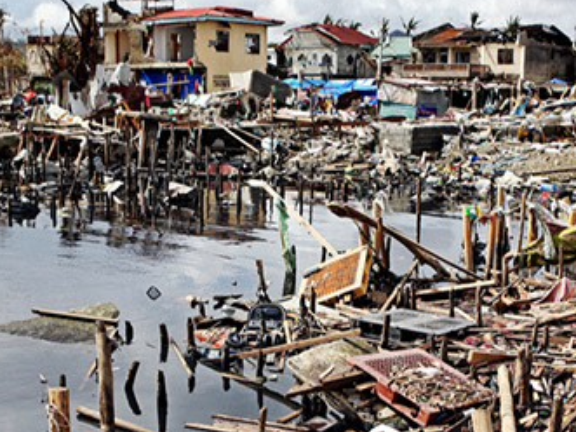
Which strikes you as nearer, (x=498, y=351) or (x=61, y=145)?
(x=498, y=351)

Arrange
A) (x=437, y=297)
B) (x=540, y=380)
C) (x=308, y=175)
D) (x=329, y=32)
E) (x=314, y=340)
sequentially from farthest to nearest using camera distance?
(x=329, y=32)
(x=308, y=175)
(x=437, y=297)
(x=314, y=340)
(x=540, y=380)

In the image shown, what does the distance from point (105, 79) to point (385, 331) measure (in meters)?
36.9

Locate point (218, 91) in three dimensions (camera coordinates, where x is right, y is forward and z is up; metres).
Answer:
(-4.13, 50.95, 7.44)

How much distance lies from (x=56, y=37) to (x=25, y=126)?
23467 millimetres

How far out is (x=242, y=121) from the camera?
43.6 m

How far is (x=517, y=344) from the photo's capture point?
12.7 metres

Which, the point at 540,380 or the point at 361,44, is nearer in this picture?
the point at 540,380

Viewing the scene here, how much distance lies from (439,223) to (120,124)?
55.8 feet

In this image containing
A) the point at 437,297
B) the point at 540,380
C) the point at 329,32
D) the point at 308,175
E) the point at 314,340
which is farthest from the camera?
the point at 329,32

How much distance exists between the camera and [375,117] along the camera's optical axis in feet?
163

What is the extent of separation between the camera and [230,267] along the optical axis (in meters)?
22.3

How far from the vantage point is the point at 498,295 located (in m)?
15.3

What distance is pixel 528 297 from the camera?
15.1 metres

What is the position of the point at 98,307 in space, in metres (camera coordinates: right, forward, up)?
(-3.76, 17.16, -1.82)

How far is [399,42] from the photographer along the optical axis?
66898mm

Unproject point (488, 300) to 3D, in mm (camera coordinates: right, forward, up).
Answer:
(3681, 15341, -1554)

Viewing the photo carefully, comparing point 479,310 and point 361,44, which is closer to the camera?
point 479,310

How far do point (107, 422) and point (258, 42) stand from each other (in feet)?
157

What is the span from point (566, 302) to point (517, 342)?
7.06ft

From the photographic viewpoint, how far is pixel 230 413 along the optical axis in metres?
12.5

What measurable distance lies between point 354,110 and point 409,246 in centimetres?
3666

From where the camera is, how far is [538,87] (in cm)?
5342
